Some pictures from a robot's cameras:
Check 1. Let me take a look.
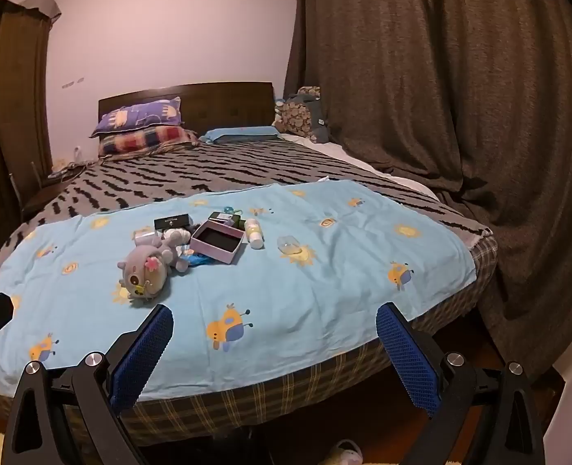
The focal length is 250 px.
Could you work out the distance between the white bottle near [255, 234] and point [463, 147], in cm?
Somewhere around 98.3 cm.
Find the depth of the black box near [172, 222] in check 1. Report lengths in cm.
Looks like 44.9 cm.
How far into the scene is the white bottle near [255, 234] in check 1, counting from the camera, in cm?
Its depth is about 45.7 cm.
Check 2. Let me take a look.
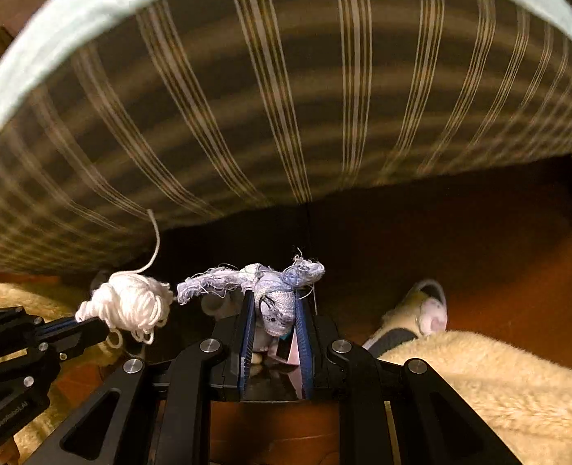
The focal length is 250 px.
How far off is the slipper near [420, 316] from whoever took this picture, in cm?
Approximately 34.1 cm.
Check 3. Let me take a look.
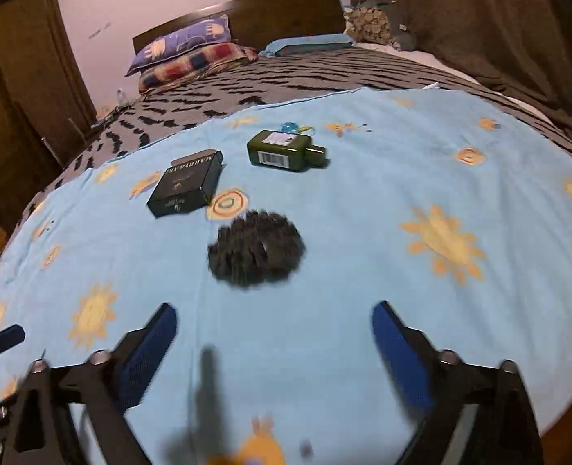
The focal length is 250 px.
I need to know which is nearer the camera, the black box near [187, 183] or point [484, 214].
That would be point [484, 214].
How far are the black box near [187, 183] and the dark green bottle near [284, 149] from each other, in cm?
Roughly 10.5 cm.
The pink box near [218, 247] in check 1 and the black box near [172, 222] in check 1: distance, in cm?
Estimated: 11.4 cm.
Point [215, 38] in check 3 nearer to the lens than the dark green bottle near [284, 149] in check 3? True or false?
false
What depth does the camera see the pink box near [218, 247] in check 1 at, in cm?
It's about 42.3 cm away.
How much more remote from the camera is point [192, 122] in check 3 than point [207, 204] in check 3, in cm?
26.2 cm, approximately.
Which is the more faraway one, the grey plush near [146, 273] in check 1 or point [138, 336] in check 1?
The more distant is the grey plush near [146, 273] in check 1.
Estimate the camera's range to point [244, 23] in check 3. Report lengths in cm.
123.0 cm, roughly.
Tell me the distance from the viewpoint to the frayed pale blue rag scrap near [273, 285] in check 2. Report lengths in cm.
It's about 12.2 cm away.
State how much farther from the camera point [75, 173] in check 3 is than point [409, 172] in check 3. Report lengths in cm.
About 29.9 cm.
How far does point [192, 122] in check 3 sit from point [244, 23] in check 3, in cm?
About 135.2 cm, straight-line.
